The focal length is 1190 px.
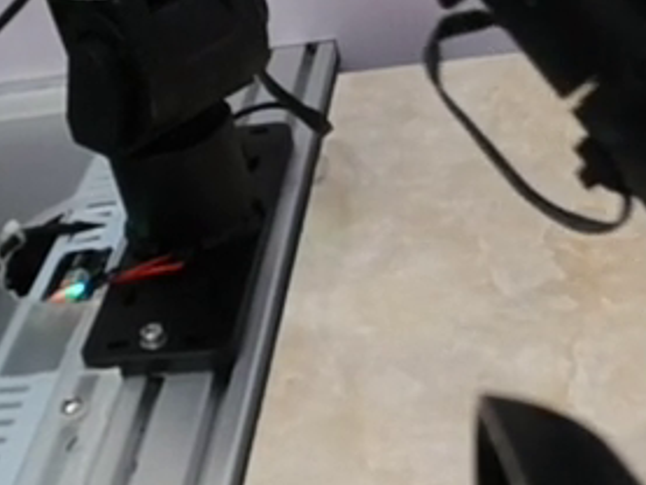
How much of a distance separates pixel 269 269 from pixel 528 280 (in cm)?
12.2

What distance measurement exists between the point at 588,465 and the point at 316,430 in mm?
368

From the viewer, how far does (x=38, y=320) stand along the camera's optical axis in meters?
0.556

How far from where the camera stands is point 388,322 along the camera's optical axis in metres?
0.506

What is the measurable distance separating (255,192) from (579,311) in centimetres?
17.7

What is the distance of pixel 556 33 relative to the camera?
0.302m

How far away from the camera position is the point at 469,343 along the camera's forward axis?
0.484 metres

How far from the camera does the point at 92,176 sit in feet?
2.199

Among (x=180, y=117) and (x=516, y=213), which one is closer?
(x=180, y=117)

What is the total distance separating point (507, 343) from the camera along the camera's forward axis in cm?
48.0

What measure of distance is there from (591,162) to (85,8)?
0.250 metres

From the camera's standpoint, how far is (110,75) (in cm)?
49.3

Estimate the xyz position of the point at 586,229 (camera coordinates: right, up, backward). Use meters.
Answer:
(0.115, 0.006, -0.512)

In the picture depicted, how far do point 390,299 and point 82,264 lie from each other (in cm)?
16.9

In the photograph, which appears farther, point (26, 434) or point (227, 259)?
point (227, 259)

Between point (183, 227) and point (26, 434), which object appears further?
point (183, 227)

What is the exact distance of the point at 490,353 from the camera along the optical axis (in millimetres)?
477

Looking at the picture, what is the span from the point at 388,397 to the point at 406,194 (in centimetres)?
15.0

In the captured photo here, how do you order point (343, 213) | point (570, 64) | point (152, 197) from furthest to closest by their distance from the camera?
point (343, 213) → point (152, 197) → point (570, 64)

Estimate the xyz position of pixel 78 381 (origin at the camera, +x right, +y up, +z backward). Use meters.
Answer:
(-0.106, -0.060, -0.509)

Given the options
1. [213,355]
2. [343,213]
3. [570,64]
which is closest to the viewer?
[570,64]

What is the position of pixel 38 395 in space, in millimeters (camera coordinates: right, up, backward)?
(-124, -66, -508)

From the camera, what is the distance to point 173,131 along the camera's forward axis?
1.734ft
